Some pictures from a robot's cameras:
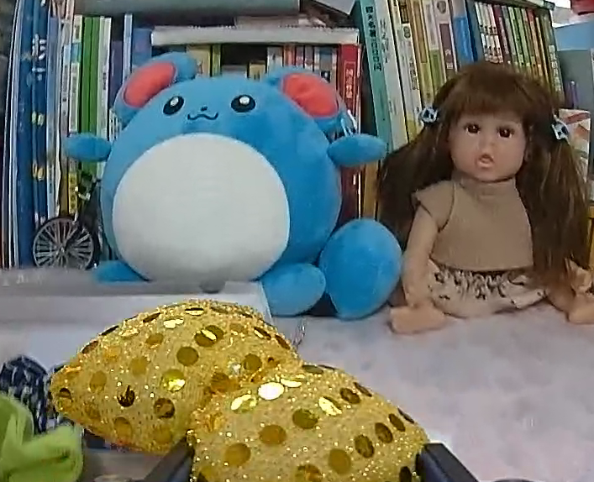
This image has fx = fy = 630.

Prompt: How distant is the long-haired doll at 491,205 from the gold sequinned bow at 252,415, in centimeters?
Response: 44.1 cm.

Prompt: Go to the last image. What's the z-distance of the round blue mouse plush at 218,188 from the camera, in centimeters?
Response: 46.6 cm.

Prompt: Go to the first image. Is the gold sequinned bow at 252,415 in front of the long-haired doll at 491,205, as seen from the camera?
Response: Yes.

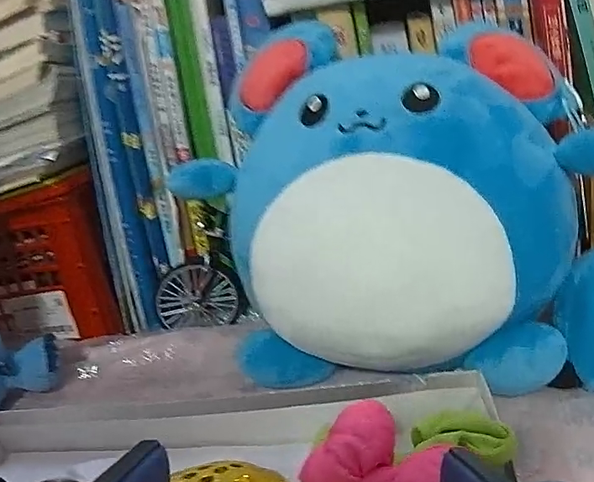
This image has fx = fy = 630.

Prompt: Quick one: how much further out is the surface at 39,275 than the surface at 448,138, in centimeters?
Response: 17.8 cm.

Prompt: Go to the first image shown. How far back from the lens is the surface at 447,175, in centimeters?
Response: 54.5 cm.

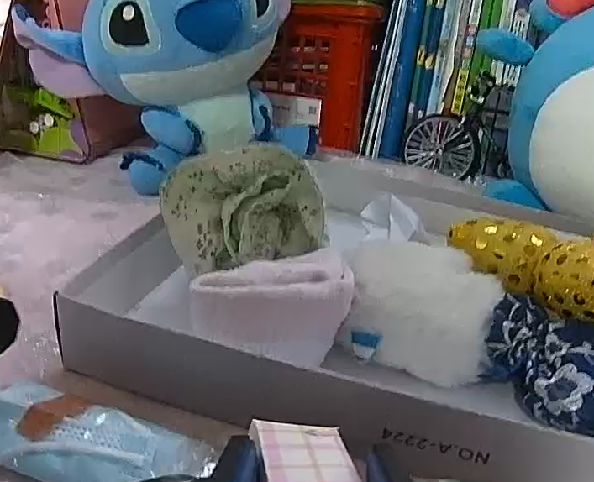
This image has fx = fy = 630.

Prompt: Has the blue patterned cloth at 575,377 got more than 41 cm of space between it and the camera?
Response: No.

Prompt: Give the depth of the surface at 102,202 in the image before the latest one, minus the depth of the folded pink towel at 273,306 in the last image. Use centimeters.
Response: 23.7 cm.

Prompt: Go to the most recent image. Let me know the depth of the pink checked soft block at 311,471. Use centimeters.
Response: 12.6 cm.

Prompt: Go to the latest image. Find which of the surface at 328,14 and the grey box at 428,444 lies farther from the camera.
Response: The surface at 328,14.

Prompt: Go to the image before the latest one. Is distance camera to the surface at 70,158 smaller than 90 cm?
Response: Yes.

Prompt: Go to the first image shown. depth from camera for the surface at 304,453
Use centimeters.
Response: 11.9 cm.

